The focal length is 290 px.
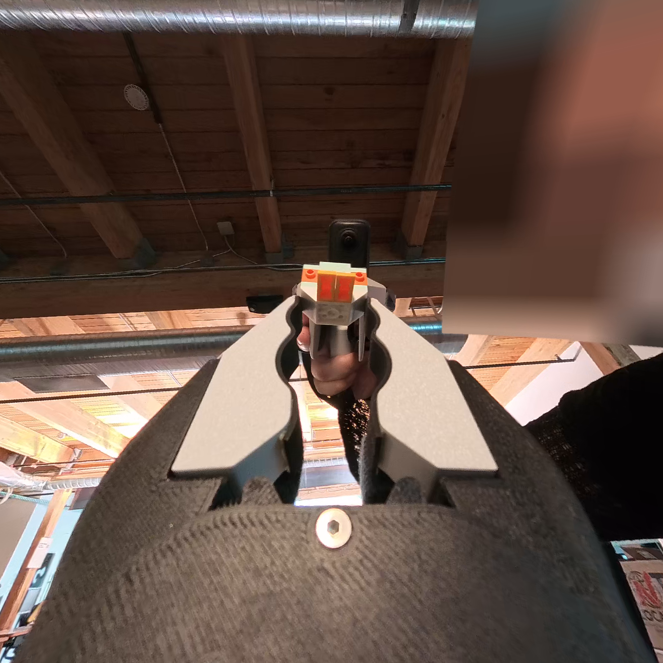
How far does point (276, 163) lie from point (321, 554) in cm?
258.3

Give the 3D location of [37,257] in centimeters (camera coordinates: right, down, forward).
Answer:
(-267.3, -68.2, 269.5)

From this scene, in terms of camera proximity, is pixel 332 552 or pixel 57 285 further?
pixel 57 285

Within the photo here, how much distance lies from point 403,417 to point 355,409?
213mm

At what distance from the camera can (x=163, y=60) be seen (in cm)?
174.9

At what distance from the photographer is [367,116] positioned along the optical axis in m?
2.019

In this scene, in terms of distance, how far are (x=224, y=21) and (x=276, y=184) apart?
1119 millimetres

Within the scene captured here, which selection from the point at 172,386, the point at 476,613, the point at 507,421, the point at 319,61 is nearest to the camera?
the point at 476,613

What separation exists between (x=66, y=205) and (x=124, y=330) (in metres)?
1.566

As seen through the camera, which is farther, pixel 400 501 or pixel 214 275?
pixel 214 275

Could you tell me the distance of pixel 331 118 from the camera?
201.8 cm

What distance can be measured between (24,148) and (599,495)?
10.760ft

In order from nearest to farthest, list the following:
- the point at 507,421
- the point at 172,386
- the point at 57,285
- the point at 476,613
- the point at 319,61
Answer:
the point at 476,613 → the point at 507,421 → the point at 319,61 → the point at 57,285 → the point at 172,386

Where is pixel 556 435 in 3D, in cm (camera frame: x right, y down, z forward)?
(24.2, 11.2, 30.8)

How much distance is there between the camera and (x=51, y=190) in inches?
89.09

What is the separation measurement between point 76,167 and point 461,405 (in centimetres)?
273.2

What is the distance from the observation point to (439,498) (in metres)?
0.064

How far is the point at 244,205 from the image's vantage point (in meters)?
2.464

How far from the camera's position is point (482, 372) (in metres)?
4.836

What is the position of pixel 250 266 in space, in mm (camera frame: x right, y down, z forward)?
(-705, -575, 2558)

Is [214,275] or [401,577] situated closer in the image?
[401,577]

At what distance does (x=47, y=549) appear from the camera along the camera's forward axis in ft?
16.497

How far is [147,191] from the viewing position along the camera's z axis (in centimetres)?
232.2
